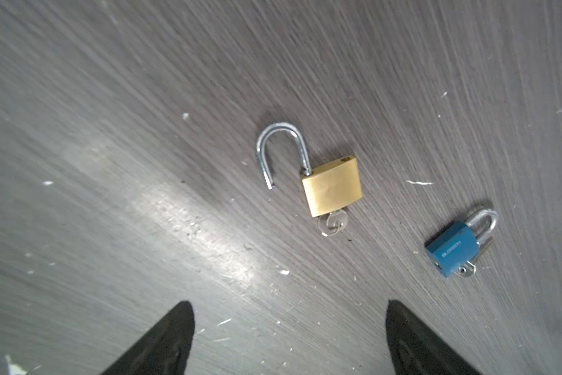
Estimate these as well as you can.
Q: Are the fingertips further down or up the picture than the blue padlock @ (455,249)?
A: The fingertips are further down in the picture.
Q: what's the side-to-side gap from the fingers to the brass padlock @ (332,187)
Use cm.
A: I'd say 2.9cm right.
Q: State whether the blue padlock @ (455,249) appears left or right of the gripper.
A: Right, I think.
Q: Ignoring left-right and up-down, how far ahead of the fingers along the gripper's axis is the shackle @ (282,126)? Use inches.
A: Around 2.2in forward.
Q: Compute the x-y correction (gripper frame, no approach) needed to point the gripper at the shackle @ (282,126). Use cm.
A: It's 0.1cm left and 6.3cm up in the gripper's frame.
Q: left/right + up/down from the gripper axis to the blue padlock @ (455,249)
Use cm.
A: Move the gripper 13.6cm right and 3.2cm down.
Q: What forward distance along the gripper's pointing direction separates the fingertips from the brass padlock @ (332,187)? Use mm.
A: About 58mm along the axis.
